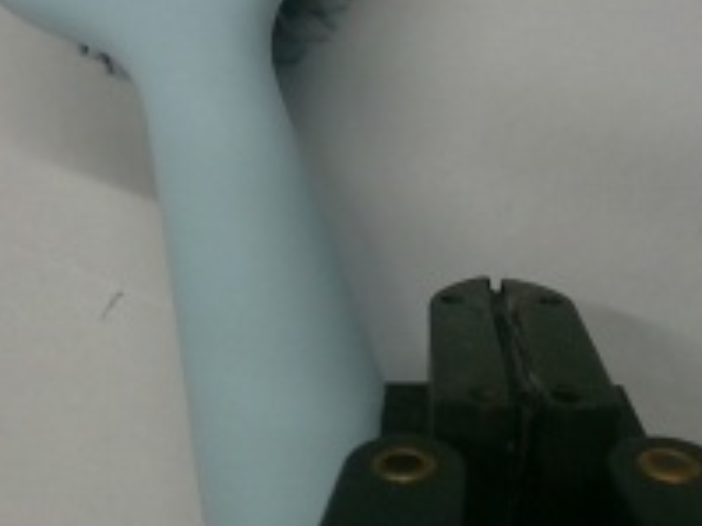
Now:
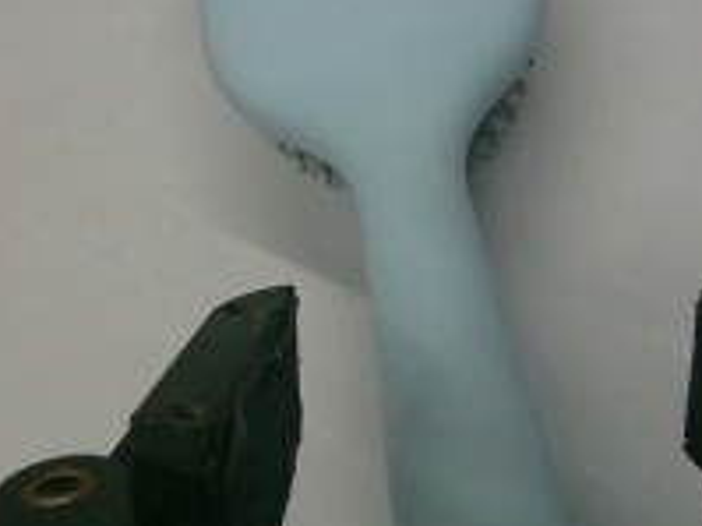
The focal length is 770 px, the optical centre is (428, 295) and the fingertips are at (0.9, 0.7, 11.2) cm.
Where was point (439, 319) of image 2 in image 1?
[232, 211]
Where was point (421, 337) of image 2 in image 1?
[211, 230]
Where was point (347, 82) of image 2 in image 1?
out of view
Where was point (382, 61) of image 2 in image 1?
out of view
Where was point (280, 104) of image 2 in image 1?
out of view
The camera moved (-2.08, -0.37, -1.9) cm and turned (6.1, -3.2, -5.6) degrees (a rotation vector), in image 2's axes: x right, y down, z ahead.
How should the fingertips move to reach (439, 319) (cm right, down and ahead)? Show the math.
Same point in image 1: (232, 211)
Lens distortion: small
Without the rotation = (232, 211) rotated by (-6.1, 3.2, 5.6) degrees = (283, 277)
Parallax in x = 283 - 439 = -156 px
Pixels from centre = 283 - 428 = -145 px
Depth = (focal length * move right - pixels from centre * move ahead) / parallax = (770 * (-2.08) - (-145) * (-1.9)) / (-156) = (-1601.6 - 275.5) / (-156) = -1877.1 / (-156) = 12.0 cm
Right of the camera = (x - centre x) * depth / focal length = (439 - 428) * 12.0 / 770 = 0.2 cm
Down from the camera = (y - centre y) * depth / focal length = (319 - 295) * 12.0 / 770 = 0.4 cm
Offset = (right, down, depth) - fingertips = (0.2, 0.4, 12.0) - (0.9, 0.7, 11.2) = (-0.7, -0.3, 0.8) cm
Between the fingers? maybe
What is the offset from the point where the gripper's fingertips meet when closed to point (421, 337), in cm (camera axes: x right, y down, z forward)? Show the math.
Same point in image 1: (211, 230)
Lens distortion: small
Without the rotation = (211, 230) rotated by (-6.1, 3.2, 5.6) degrees = (261, 294)
Parallax in x = 261 - 421 = -160 px
Pixels from centre = 261 - 428 = -167 px
Depth = (focal length * move right - pixels from centre * move ahead) / parallax = (770 * (-2.08) - (-167) * (-1.9)) / (-160) = (-1601.6 - 317.3) / (-160) = -1918.9 / (-160) = 12.0 cm
Right of the camera = (x - centre x) * depth / focal length = (421 - 428) * 12.0 / 770 = -0.1 cm
Down from the camera = (y - centre y) * depth / focal length = (337 - 295) * 12.0 / 770 = 0.7 cm
Offset = (right, down, depth) - fingertips = (-0.1, 0.7, 12.0) - (0.9, 0.7, 11.2) = (-1.0, 0.0, 0.8) cm
Between the fingers? maybe
